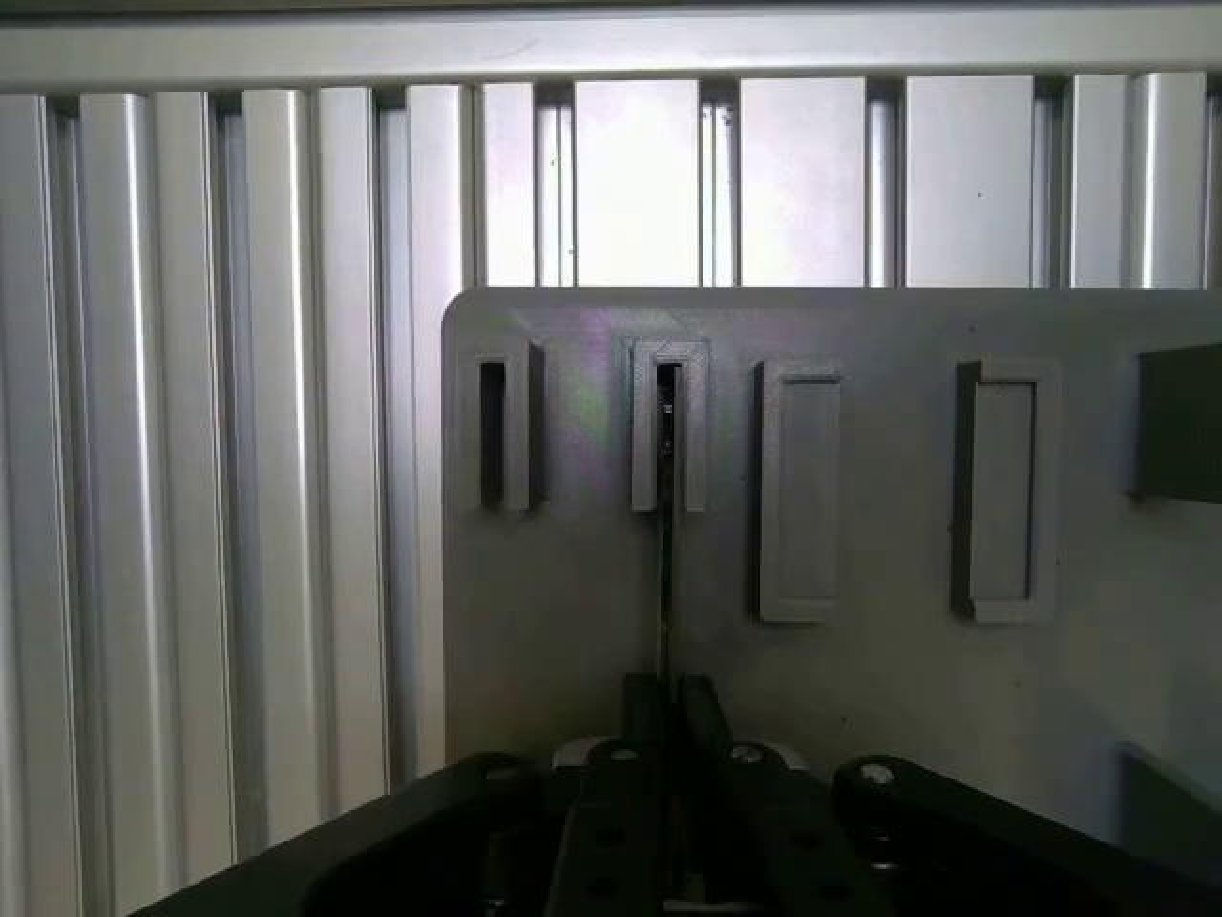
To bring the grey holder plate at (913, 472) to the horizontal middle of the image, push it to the left.
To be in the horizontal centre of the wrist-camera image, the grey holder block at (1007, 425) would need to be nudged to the left.
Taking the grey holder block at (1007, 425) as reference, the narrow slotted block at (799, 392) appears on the left side in the photo.
